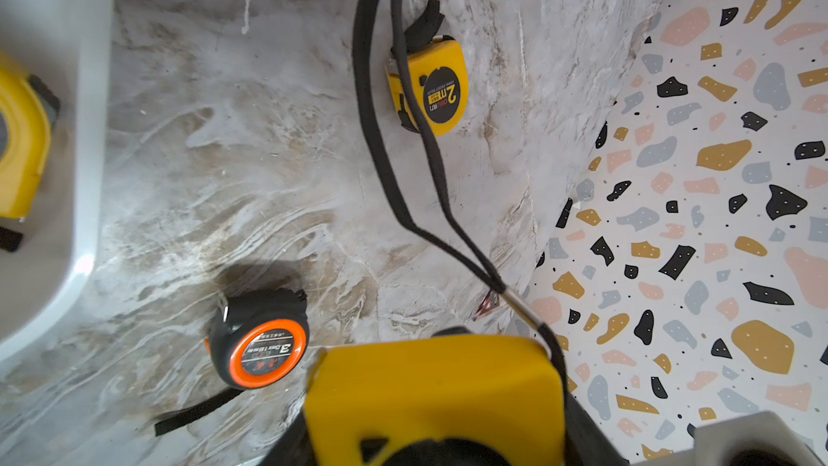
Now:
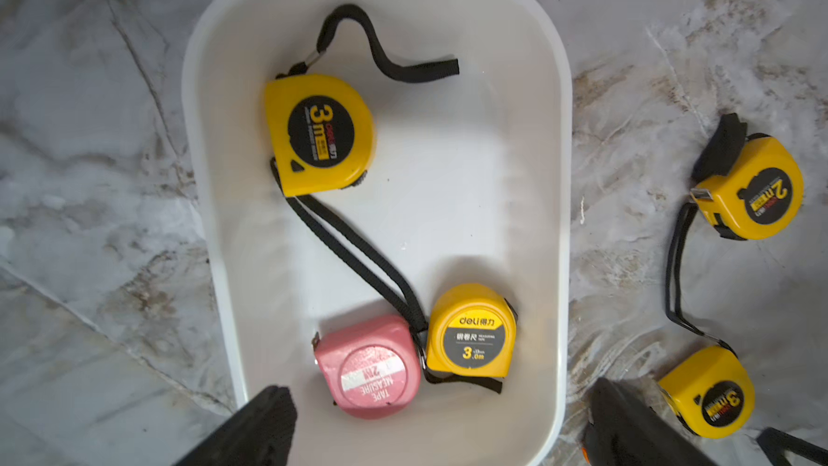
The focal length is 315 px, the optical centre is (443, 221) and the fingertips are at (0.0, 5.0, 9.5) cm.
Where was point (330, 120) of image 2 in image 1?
out of view
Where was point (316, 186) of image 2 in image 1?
out of view
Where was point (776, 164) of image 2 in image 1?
[454, 67]
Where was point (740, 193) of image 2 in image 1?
[422, 79]
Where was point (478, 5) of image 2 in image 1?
out of view
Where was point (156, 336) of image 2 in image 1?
out of view
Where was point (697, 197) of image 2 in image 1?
[389, 72]
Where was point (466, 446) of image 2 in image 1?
out of view
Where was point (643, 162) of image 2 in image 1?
out of view
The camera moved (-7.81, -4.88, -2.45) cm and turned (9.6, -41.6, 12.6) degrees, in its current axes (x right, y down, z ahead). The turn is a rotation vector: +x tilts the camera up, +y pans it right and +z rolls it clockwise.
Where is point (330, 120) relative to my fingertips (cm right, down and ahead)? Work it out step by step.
In image 1: out of view, so can't triangulate
Depth ≈ 16.6 cm
Right of the camera ≈ -5.9 cm
Down from the camera ≈ -5.0 cm
Offset = (right, down, depth) - fingertips = (-5.9, -5.0, 16.6) - (0.0, 5.0, 9.5) = (-5.9, -10.0, 7.1) cm
Between the fingers? no
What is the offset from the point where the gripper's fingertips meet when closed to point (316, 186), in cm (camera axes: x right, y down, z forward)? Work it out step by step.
In image 1: out of view, so can't triangulate
Depth ≈ 17.3 cm
Right of the camera = (x - centre x) * depth / focal length = (316 - 443) * 17.3 / 315 = -7.0 cm
Down from the camera = (y - centre y) * depth / focal length = (186 - 221) * 17.3 / 315 = -1.9 cm
Offset = (right, down, depth) - fingertips = (-7.0, -1.9, 17.3) - (0.0, 5.0, 9.5) = (-7.0, -6.9, 7.8) cm
Between the fingers? no
